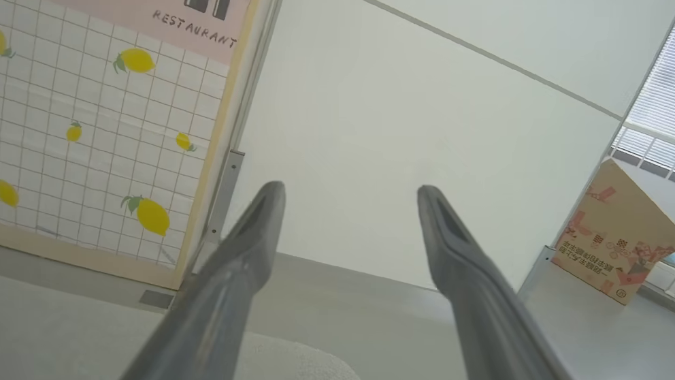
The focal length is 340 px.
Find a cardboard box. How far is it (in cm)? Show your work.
Location: (618, 238)
Endpoints: (572, 274), (651, 198)
Size in the image = sqrt((651 - 572)**2 + (274 - 198)**2) = 110 px
True size ~ 62.8 cm
Distance = focal length * true size / size in the image = 340 * 62.8 / 110 = 194.1 cm
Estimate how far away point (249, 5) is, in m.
0.724
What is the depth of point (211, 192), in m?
0.925
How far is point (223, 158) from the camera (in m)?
0.934
